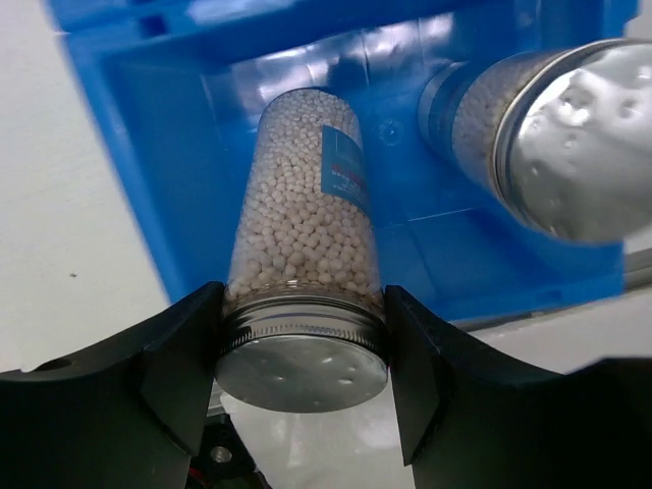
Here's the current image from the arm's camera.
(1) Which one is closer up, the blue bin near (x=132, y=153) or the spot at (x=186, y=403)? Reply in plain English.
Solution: Of the blue bin near (x=132, y=153) and the spot at (x=186, y=403), the one in front from the camera's view is the spot at (x=186, y=403).
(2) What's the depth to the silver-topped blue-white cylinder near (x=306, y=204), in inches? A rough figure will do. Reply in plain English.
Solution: The camera sees the silver-topped blue-white cylinder near (x=306, y=204) at a depth of 6 inches.
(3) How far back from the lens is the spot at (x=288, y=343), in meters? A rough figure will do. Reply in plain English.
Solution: From the viewpoint of this photo, the spot at (x=288, y=343) is 0.11 meters away.
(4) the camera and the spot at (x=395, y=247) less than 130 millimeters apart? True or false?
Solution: false
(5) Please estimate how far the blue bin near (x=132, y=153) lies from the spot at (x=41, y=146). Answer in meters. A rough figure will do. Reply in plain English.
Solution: As the crow flies, the blue bin near (x=132, y=153) to the spot at (x=41, y=146) is 0.17 meters.
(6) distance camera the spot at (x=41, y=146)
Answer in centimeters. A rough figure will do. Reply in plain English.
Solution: The depth of the spot at (x=41, y=146) is 28 centimeters.
